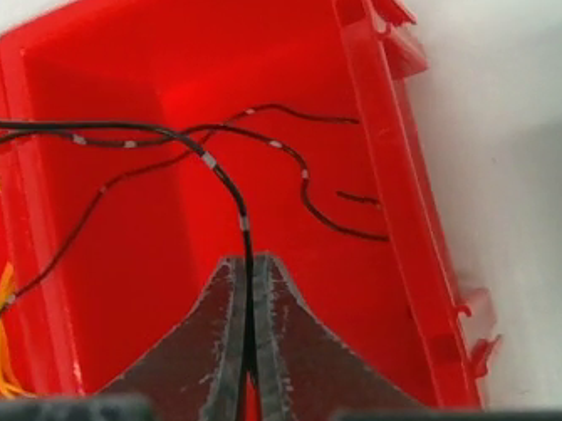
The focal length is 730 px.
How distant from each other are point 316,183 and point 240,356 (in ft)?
0.585

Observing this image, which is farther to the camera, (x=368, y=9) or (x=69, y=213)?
(x=69, y=213)

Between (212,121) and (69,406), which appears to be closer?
(69,406)

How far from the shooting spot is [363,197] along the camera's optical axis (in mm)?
262

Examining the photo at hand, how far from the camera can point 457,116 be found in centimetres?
25.3

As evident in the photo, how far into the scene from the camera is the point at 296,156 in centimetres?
26.9

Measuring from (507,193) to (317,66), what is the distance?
81 mm

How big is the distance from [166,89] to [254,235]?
6.6 centimetres

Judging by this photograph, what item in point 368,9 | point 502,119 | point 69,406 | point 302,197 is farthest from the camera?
point 302,197

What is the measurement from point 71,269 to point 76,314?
0.046 ft

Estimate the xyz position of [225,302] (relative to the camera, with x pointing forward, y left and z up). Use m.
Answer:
(0.114, 0.009, -0.014)

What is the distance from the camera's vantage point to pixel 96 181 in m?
0.243

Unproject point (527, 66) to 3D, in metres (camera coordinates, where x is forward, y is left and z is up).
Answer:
(0.244, -0.083, 0.049)

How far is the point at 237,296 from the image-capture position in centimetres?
11.8

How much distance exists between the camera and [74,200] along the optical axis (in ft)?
0.756

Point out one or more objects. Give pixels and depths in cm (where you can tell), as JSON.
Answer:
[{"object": "red bin", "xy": [265, 27], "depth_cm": 24.2}, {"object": "banded dark cable", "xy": [32, 128]}]

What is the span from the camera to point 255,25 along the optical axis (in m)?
0.241

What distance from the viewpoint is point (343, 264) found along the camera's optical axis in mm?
265
